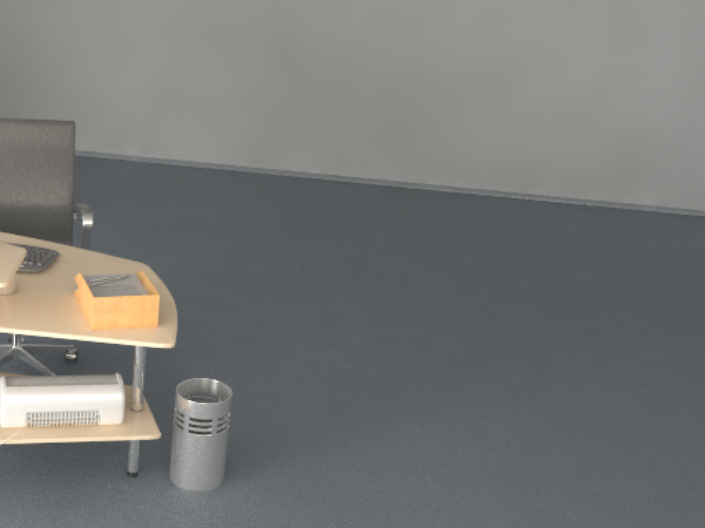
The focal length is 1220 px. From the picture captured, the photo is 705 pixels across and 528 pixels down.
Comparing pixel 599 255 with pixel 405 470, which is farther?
pixel 599 255

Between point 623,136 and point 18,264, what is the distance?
215 inches

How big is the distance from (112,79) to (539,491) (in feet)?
15.2

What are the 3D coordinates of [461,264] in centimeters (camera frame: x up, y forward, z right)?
(0, 719, 63)

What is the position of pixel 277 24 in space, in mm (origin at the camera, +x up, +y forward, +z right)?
(1598, 8134, -502)

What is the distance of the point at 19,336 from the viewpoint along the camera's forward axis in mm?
5144

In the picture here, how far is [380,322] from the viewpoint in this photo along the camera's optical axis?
6229mm

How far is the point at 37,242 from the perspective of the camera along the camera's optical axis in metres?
4.66

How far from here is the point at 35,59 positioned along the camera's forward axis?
26.7 ft

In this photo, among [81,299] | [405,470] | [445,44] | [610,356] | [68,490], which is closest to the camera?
[81,299]

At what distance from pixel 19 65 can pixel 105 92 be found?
606mm

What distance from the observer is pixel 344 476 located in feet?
15.6

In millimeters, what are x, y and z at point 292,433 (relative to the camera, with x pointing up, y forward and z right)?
(-699, 5007, -247)

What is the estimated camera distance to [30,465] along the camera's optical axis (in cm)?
450

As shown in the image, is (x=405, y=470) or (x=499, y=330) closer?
(x=405, y=470)

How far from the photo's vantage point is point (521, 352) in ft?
20.0

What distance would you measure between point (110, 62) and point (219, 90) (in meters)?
0.76

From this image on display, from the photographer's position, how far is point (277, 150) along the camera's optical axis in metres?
8.44

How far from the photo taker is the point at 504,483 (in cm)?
486

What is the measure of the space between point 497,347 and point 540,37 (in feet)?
9.55

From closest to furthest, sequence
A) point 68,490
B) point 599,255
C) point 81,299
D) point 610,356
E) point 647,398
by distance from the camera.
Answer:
point 81,299, point 68,490, point 647,398, point 610,356, point 599,255

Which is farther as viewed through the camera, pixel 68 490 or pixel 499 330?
pixel 499 330

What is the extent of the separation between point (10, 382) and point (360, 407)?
1.68m
